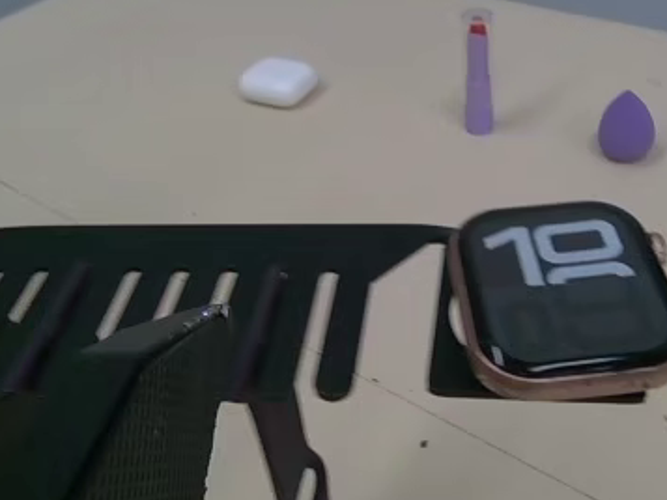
Input: Say how much deeper the spot at pixel column 501, row 146 sits than the spot at pixel column 574, row 256. I need it in cm.
Output: The difference in camera distance, the spot at pixel column 501, row 146 minus the spot at pixel column 574, row 256, is 33.9 centimeters.
Input: Find the depth of the spot at pixel column 185, row 209. I need it in cm.
Output: In camera coordinates, the spot at pixel column 185, row 209 has a depth of 46.4 centimeters.
Input: At what distance from the camera does the spot at pixel column 542, row 297 appear, in cm?
Output: The camera sees the spot at pixel column 542, row 297 at a depth of 12.7 centimeters.
